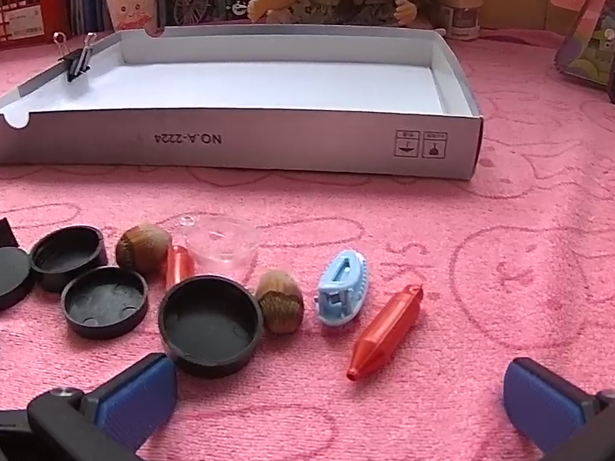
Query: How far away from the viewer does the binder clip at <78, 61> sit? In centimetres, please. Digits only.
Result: 38
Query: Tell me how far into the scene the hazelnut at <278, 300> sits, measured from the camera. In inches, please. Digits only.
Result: 7
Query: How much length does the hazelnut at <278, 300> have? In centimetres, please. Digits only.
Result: 2
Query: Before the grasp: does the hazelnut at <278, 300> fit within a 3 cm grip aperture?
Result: Yep.
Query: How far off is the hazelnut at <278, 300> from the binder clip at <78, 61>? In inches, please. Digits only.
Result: 13
